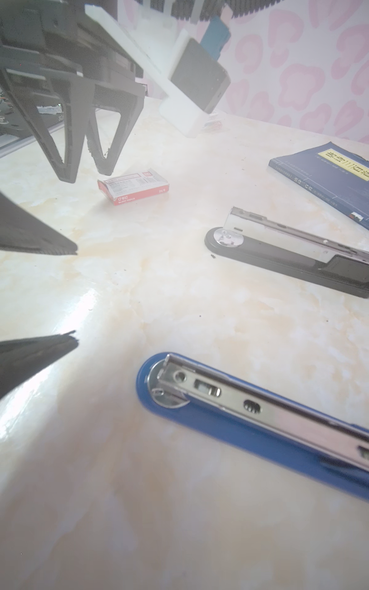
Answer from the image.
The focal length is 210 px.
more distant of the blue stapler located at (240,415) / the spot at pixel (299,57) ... The spot at pixel (299,57)
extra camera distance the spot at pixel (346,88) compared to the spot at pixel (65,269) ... 28.5 centimetres
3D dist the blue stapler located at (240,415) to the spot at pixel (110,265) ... 14.7 centimetres
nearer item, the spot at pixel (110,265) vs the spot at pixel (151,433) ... The spot at pixel (151,433)
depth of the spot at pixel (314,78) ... 46.2 centimetres
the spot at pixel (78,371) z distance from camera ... 13.1 centimetres
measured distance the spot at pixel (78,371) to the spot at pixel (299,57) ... 70.7 centimetres
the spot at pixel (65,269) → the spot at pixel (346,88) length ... 68.0 centimetres
